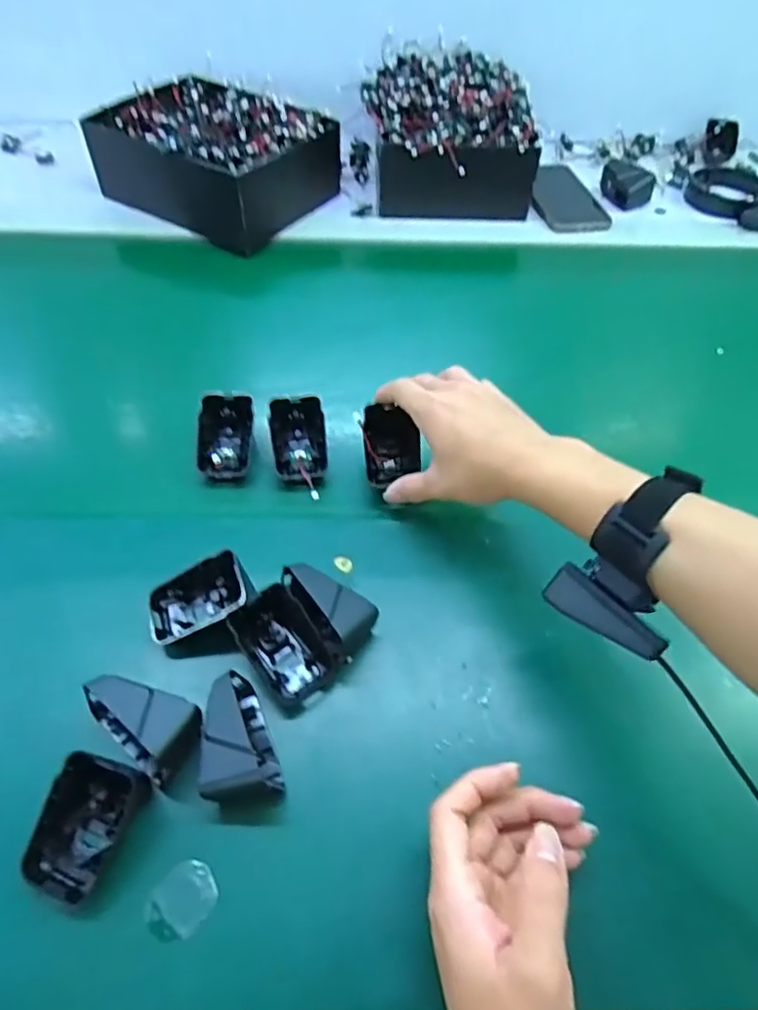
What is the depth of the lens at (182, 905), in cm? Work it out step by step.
Edges: (210, 868), (152, 934)
Physical size: about 4.6 cm
Size in pixels = sqrt((210 - 152)^2 + (934 - 868)^2) = 88 px
Focal length: about 630 px
Depth = focal length * physical size / size in pixels = 630 * 4.6 / 88 = 32.9 cm
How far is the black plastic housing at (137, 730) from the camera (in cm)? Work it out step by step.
Edges: (89, 680), (175, 774)
Physical size: about 7.4 cm
Size in pixels = sqrt((175 - 89)^2 + (774 - 680)^2) = 127 px
Depth = focal length * physical size / size in pixels = 630 * 7.4 / 127 = 36.7 cm
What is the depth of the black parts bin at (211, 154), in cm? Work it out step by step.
Edges: (80, 120), (331, 200)
Physical size: about 30.5 cm
Size in pixels = sqrt((331 - 80)^2 + (200 - 120)^2) = 263 px
Depth = focal length * physical size / size in pixels = 630 * 30.5 / 263 = 73.1 cm
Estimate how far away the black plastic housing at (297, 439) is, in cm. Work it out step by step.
Edges: (292, 397), (301, 483)
Physical size: about 6.9 cm
Size in pixels = sqrt((301 - 292)^2 + (483 - 397)^2) = 86 px
Depth = focal length * physical size / size in pixels = 630 * 6.9 / 86 = 50.5 cm
